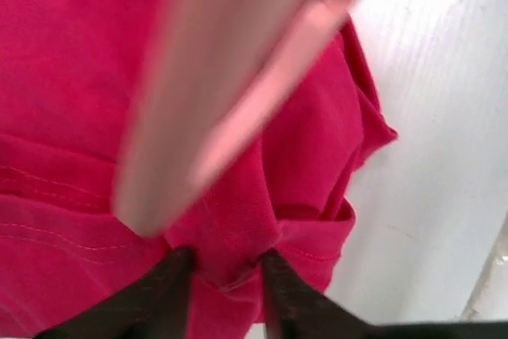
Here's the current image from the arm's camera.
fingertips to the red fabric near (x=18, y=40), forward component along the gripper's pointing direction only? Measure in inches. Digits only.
1.9
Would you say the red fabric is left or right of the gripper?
left
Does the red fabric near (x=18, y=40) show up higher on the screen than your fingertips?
yes
